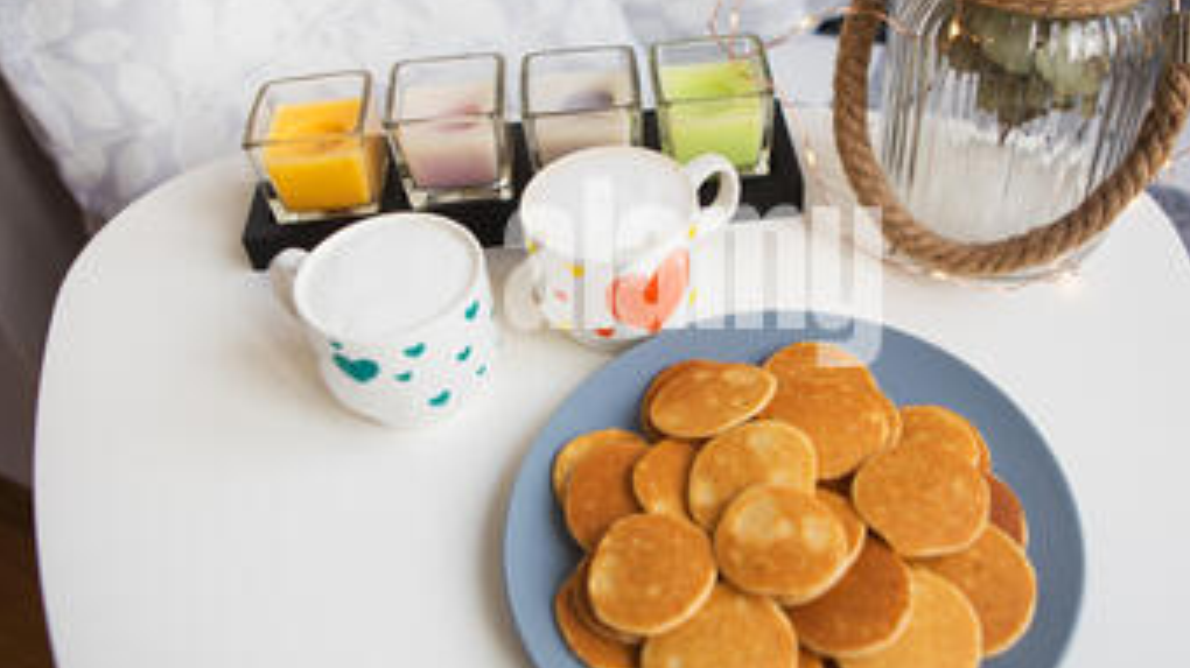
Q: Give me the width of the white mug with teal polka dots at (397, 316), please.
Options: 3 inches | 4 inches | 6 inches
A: 4 inches
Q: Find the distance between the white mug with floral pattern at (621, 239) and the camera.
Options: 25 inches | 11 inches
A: 25 inches
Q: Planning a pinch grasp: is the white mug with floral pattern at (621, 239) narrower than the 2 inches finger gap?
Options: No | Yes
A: No
